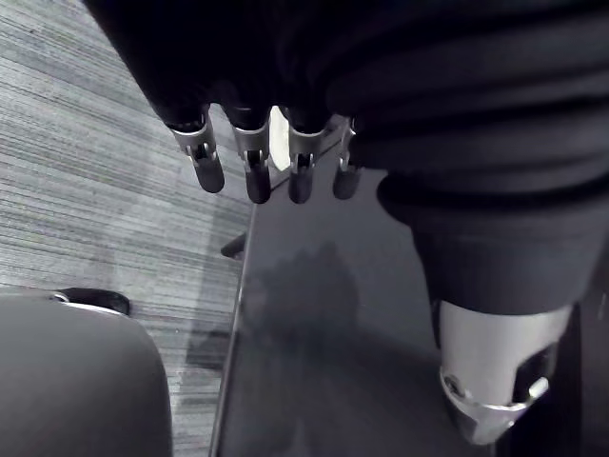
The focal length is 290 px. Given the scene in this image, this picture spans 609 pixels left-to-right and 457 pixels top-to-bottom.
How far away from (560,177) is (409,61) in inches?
1.13

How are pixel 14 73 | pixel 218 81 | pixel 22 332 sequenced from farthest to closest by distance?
pixel 14 73 → pixel 22 332 → pixel 218 81

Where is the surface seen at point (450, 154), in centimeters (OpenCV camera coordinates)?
(2.3, -1.4, 4.8)

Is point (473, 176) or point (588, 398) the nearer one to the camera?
point (473, 176)

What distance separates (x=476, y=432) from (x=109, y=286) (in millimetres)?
650

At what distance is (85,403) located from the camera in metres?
0.112

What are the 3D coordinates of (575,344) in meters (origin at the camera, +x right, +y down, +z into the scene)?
(0.085, 0.034, 0.094)

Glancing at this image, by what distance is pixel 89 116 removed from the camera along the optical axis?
1.825 ft

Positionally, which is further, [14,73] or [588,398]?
[14,73]

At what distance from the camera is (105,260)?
0.557 metres

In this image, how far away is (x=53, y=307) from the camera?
0.133 meters

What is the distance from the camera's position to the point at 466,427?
0.083 m

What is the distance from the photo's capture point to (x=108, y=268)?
559mm

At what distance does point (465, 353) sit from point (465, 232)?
33 millimetres

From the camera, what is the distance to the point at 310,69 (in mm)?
61

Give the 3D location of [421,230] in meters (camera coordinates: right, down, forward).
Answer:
(0.023, -0.002, 0.060)

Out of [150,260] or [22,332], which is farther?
[150,260]

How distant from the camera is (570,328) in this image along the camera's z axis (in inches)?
3.76

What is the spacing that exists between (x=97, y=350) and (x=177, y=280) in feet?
1.751

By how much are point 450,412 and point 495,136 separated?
8.0 cm

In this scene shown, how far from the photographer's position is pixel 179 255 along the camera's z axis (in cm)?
62.6

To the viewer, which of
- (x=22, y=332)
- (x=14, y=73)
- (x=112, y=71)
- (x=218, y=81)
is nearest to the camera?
(x=218, y=81)

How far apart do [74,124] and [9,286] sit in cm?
30.9
